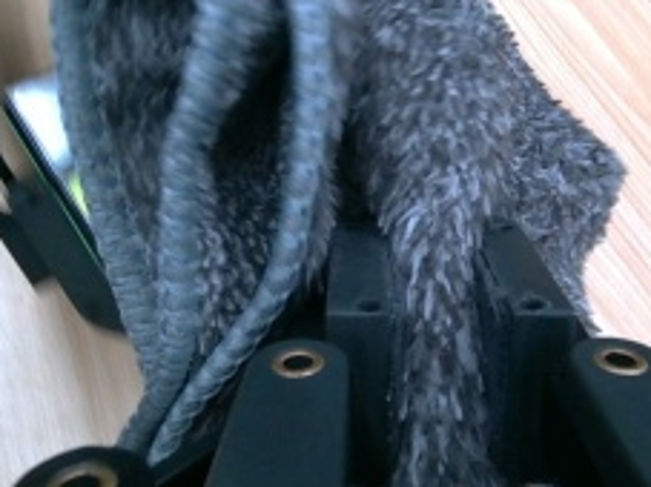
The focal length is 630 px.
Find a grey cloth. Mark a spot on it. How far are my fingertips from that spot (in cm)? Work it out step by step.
Where the fingertips would meet: pixel (421, 253), depth ≈ 11.2 cm
Grey cloth: pixel (293, 73), depth ≈ 8.4 cm
Forward = object depth - fingertip depth = 8.4 - 11.2 = -2.8 cm
Right of the fingertips ≈ -1.9 cm
Down from the fingertips ≈ -2.6 cm
Distance = √(forward² + right² + down²) = √((-2.8)² + (-1.9)² + (-2.6)²) = 4.3 cm
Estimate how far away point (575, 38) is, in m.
0.320
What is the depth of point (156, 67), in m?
0.093
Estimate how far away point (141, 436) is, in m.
0.089
